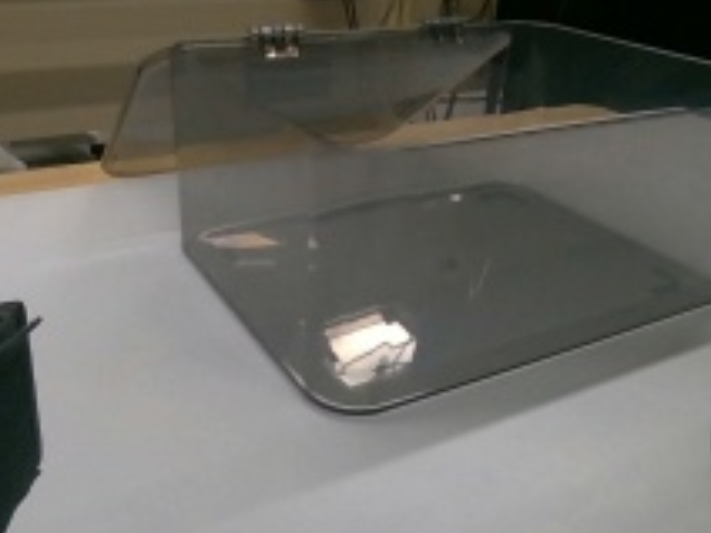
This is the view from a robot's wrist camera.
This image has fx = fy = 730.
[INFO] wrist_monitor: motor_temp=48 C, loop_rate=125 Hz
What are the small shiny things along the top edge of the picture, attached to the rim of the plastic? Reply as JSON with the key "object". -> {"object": "metal hinges"}
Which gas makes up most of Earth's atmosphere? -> Nitrogen
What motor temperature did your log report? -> The log reported a motor temperature of 48 C.
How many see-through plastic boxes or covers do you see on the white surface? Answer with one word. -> One
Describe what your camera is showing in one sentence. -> A see-through, smoky grey plastic box or cover with metal hinges along its upper edge sits on a white surface, with part of a dark object at the left edge.
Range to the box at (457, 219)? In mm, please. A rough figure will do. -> 239 millimetres
